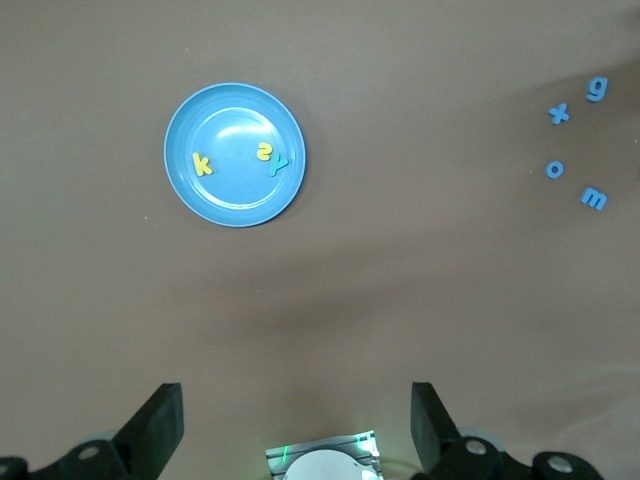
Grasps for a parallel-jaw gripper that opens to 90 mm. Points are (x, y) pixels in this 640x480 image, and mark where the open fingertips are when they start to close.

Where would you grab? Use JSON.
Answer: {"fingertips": [[250, 155], [302, 190]]}

